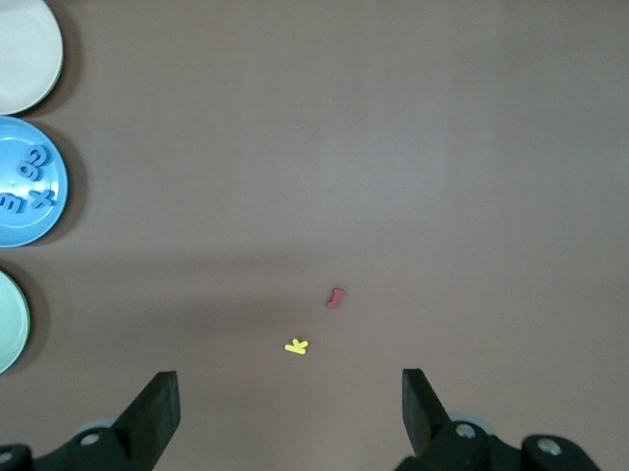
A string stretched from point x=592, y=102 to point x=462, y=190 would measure 24 cm.
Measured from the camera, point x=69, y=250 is 60 cm away.
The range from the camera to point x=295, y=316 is 61 cm.
